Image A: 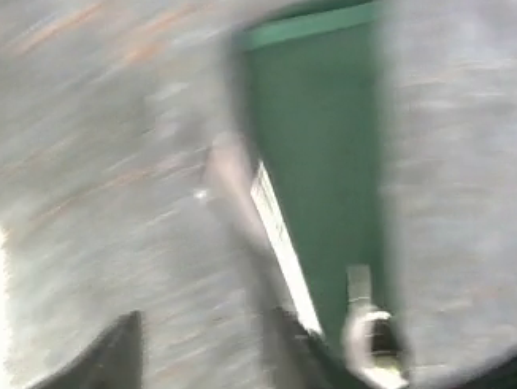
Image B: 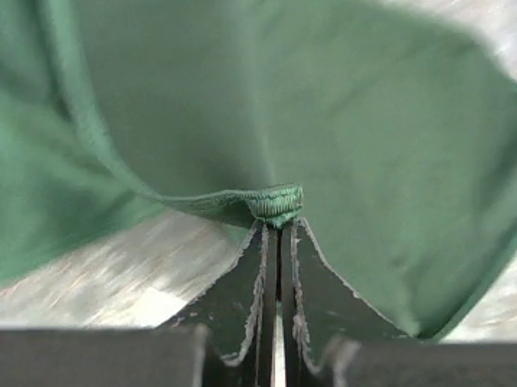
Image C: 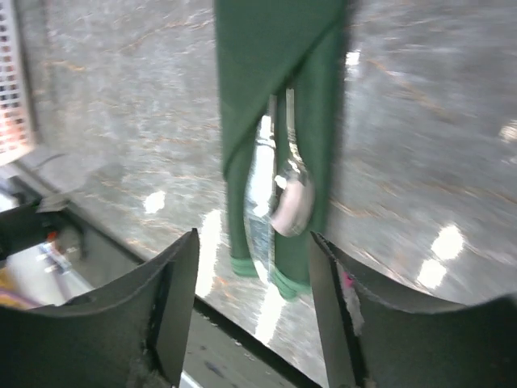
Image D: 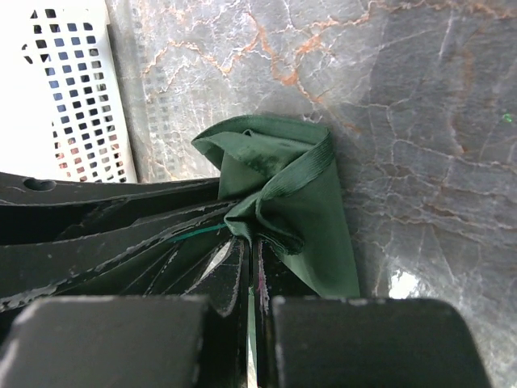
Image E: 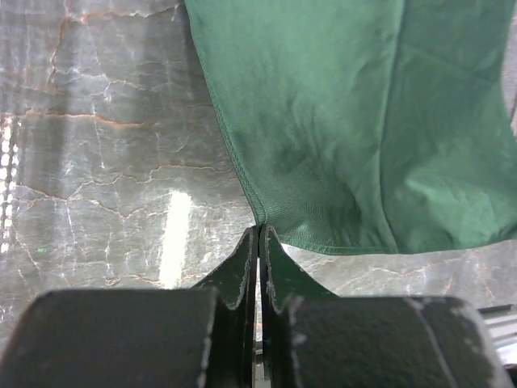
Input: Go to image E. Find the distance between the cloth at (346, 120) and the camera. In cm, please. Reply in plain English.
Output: I'd estimate 31.6 cm.
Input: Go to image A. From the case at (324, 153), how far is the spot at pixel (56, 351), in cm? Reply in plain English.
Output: About 15.4 cm.
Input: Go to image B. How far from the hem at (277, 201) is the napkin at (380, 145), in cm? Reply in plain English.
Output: Somewhere around 23.3 cm.
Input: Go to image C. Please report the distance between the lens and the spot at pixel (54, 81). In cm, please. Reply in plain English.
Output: The camera is 36.0 cm from the spot at pixel (54, 81).
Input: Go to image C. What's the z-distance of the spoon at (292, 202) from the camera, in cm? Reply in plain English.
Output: The camera is 20.2 cm from the spoon at (292, 202).
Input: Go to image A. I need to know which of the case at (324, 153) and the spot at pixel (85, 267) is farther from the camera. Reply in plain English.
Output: The case at (324, 153) is the farther one.
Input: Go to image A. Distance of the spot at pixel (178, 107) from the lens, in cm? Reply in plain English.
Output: That's 27.5 cm.
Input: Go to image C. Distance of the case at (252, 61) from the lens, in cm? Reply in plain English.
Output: It's about 19.1 cm away.
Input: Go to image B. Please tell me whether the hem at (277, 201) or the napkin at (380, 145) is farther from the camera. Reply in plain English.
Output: the napkin
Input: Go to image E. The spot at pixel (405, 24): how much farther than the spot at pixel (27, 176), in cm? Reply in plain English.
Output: 13.3 cm, approximately.
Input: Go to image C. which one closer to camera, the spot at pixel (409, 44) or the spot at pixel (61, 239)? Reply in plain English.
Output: Pretty sure it's the spot at pixel (409, 44).
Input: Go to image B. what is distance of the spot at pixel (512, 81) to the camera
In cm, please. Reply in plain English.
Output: About 41.3 cm.
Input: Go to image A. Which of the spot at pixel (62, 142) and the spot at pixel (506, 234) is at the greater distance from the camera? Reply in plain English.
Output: The spot at pixel (506, 234), I'd say.
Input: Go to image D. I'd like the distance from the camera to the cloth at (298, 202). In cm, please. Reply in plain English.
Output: Depth: 12.0 cm.
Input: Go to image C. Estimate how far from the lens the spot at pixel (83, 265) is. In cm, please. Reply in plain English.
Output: That's 46.4 cm.
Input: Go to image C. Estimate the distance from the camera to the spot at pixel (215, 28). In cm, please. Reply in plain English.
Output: Roughly 21.0 cm.
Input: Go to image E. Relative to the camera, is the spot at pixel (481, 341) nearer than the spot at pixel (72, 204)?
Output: Yes.
